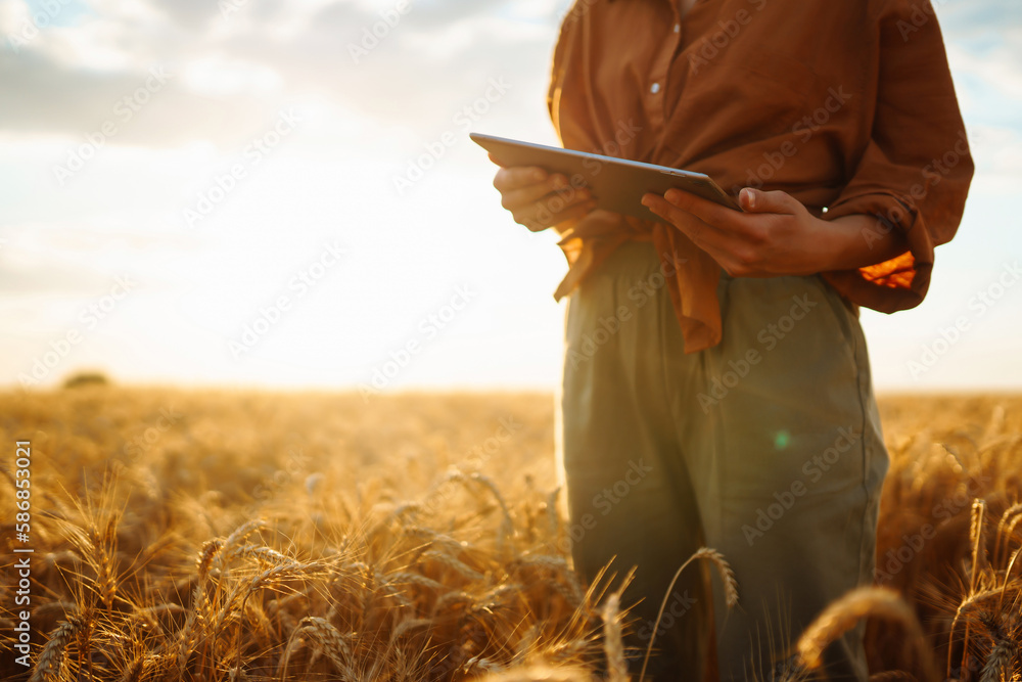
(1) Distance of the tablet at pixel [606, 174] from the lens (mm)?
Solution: around 493 millimetres
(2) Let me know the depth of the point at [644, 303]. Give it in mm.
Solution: around 592 millimetres
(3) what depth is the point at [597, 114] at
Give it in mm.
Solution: around 619 millimetres
